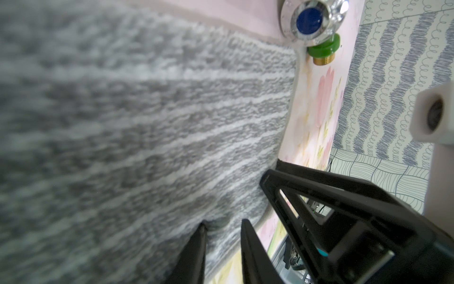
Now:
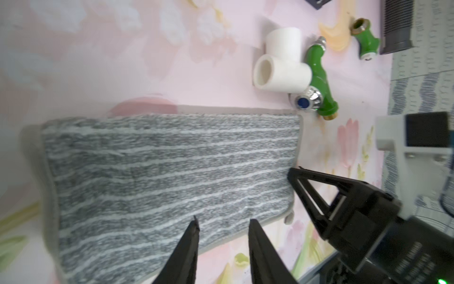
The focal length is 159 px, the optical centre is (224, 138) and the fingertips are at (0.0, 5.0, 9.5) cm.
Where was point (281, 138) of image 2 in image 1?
[269, 96]
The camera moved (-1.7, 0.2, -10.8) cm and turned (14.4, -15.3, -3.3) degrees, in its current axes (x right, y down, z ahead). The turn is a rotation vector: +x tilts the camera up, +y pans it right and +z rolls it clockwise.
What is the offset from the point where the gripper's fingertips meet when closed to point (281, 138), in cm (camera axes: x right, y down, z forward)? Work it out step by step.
Match in image 1: (269, 96)
Lens distortion: small
Without the rotation = (269, 96) rotated by (-14.4, 15.3, 3.3) degrees = (319, 139)
Disparity in x = 319 − 281 = 38 px
Pixels from centre = 319 − 224 = 95 px
Depth = (focal length × move right − pixels from centre × move ahead) ÷ disparity = (159 × (-1.7) − 95 × (-10.8)) ÷ 38 = (-270.3 − (-1026)) ÷ 38 = 755.7 ÷ 38 = 19.9 cm
Right of the camera = (x − centre x) × depth ÷ focal length = (281 − 224) × 19.9 ÷ 159 = 7.1 cm
Down from the camera = (y − centre y) × depth ÷ focal length = (138 − 138) × 19.9 ÷ 159 = 0.0 cm
From the fingertips = (right, down, depth) − fingertips = (7.1, 0.0, 19.9) − (0.0, 5.0, 9.5) = (7.1, -5.0, 10.4) cm
Is that point where the fingertips would close? no
